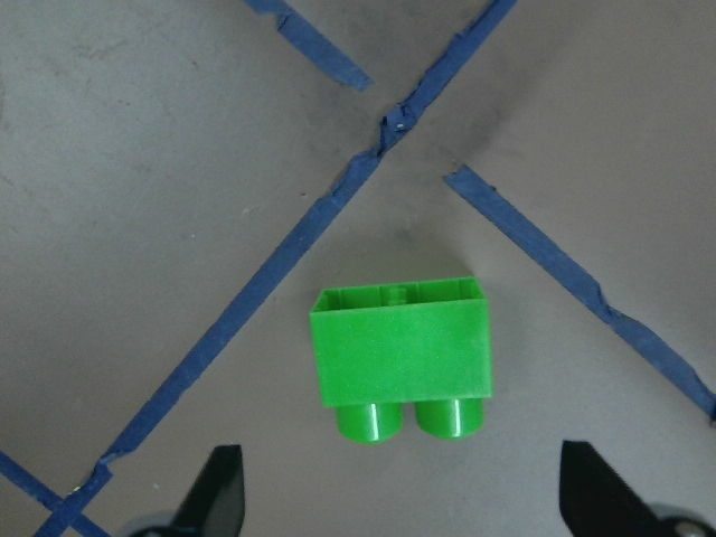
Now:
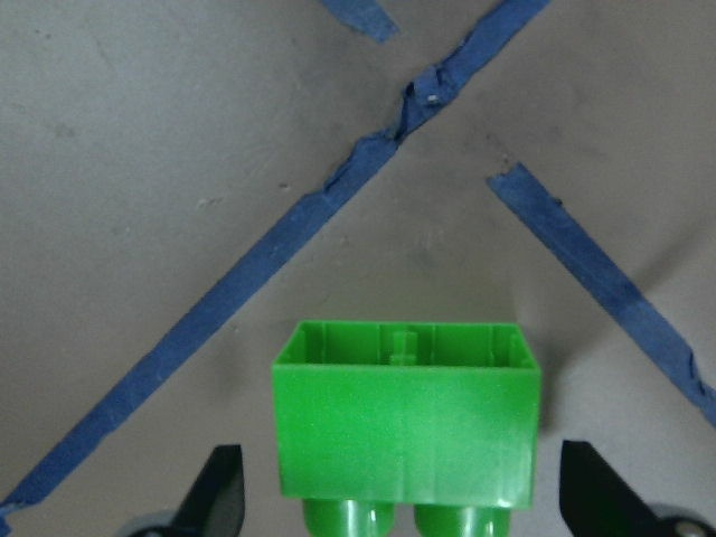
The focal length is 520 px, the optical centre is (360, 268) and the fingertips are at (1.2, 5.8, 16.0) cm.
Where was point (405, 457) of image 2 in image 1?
[404, 368]
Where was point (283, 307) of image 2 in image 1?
[309, 281]
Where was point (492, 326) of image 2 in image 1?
[458, 279]
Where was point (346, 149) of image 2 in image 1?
[344, 165]
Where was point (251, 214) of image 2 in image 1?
[281, 216]
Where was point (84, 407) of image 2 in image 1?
[166, 372]
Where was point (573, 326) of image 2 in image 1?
[514, 275]
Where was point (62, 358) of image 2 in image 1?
[147, 335]
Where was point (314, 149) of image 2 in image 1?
[322, 167]
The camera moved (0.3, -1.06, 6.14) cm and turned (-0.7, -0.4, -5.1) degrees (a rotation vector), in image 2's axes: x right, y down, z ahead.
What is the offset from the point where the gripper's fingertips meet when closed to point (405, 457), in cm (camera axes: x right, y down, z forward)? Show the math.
Match in image 1: (404, 368)
Lens distortion: small
With the camera's turn undone = (404, 368) rotated by (0.7, 0.4, 5.1) degrees = (399, 365)
Parallax in y = 365 − 457 = -92 px
Pixels from centre = 365 − 268 = 97 px
Depth = (focal length × move down − pixels from centre × move ahead) ÷ parallax = (520 × (-1.06) − 97 × 6.14) ÷ (-92) = (-551.2 − 595.58) ÷ (-92) = -1146.78 ÷ (-92) = 12.5 cm
Right of the camera = (x − centre x) × depth ÷ focal length = (405 − 360) × 12.5 ÷ 520 = 1.1 cm
Down from the camera = (y − centre y) × depth ÷ focal length = (457 − 268) × 12.5 ÷ 520 = 4.5 cm
Offset = (right, down, depth) − fingertips = (1.1, 4.5, 12.5) − (1.2, 5.8, 16.0) = (-0.1, -1.3, -3.5) cm
Between the fingers? maybe
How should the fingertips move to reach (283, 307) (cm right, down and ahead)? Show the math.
Match in image 1: (309, 281)
Lens distortion: small
With the camera's turn undone = (309, 281) rotated by (0.7, 0.4, 5.1) degrees = (312, 270)
Parallax in y = 270 − 307 = -37 px
Pixels from centre = 270 − 268 = 2 px
Depth = (focal length × move down − pixels from centre × move ahead) ÷ parallax = (520 × (-1.06) − 2 × 6.14) ÷ (-37) = (-551.2 − 12.28) ÷ (-37) = -563.48 ÷ (-37) = 15.2 cm
Right of the camera = (x − centre x) × depth ÷ focal length = (283 − 360) × 15.2 ÷ 520 = -2.3 cm
Down from the camera = (y − centre y) × depth ÷ focal length = (307 − 268) × 15.2 ÷ 520 = 1.1 cm
Offset = (right, down, depth) − fingertips = (-2.3, 1.1, 15.2) − (1.2, 5.8, 16.0) = (-3.5, -4.7, -0.8) cm
Between the fingers? no
